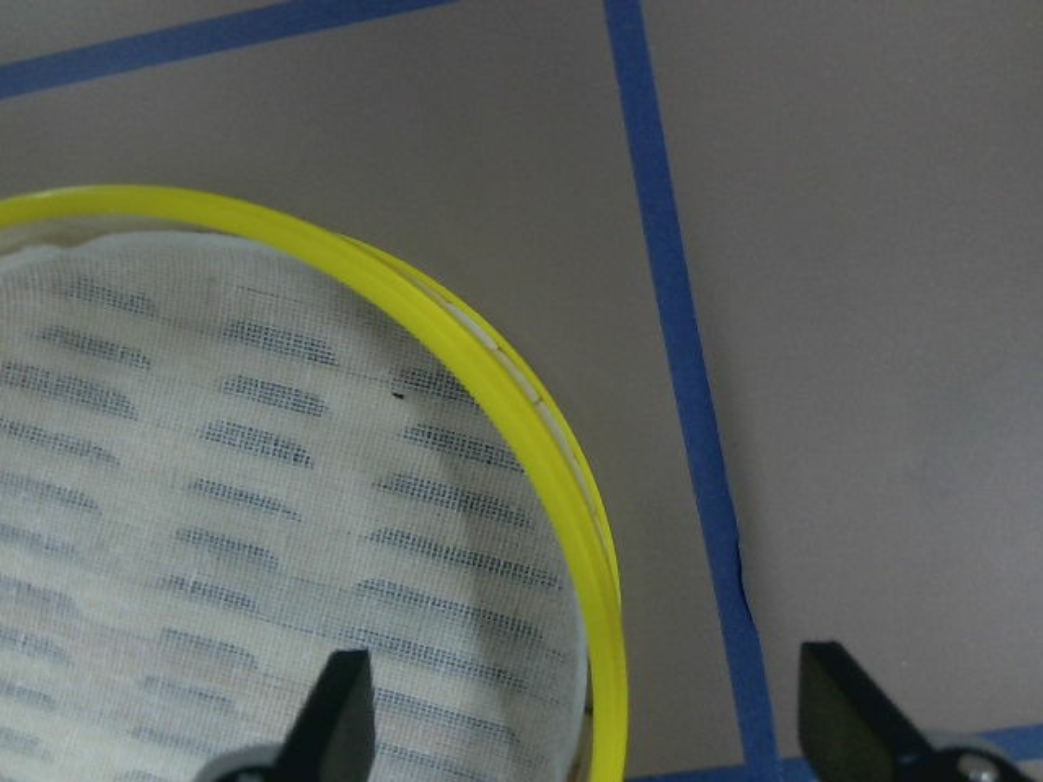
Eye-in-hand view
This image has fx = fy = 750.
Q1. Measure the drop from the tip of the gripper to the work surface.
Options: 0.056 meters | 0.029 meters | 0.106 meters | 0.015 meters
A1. 0.056 meters

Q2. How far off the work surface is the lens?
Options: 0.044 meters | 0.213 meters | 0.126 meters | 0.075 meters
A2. 0.213 meters

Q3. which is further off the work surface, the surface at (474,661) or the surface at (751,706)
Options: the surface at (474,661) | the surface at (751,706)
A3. the surface at (474,661)

